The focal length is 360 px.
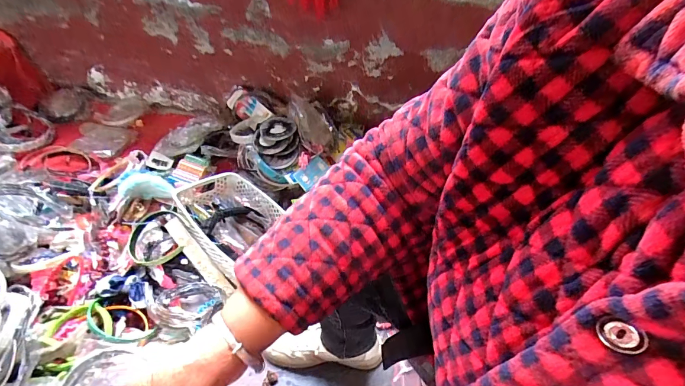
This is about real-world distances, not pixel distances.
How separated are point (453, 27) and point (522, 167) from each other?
0.919m

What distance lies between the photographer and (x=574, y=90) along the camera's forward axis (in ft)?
0.573

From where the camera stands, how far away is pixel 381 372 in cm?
74.5

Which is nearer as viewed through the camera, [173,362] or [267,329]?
[267,329]

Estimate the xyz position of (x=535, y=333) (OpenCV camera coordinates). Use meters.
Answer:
(0.101, 0.073, 0.190)

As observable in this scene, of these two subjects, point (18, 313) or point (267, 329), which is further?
point (18, 313)

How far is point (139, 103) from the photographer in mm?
1426

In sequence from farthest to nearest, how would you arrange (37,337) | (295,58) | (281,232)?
(295,58), (37,337), (281,232)

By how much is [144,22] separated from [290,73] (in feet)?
1.737

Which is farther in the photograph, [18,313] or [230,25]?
[230,25]

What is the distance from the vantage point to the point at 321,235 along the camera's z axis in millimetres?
312

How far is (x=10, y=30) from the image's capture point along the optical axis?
1.398 meters

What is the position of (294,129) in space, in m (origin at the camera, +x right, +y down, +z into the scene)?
(-0.127, -0.168, 0.959)

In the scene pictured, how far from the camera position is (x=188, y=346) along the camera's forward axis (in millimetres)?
733

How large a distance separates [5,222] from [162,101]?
81.2 cm

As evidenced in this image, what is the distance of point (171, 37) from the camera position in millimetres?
1226

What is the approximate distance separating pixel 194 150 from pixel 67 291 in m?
0.489

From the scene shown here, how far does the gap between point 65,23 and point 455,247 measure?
61.90 inches

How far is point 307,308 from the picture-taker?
0.304m

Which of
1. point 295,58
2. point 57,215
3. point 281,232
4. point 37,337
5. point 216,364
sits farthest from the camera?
point 295,58

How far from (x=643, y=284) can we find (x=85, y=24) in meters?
1.592

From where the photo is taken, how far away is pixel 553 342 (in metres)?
0.165

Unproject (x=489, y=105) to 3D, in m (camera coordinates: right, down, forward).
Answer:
(0.081, -0.048, 0.200)
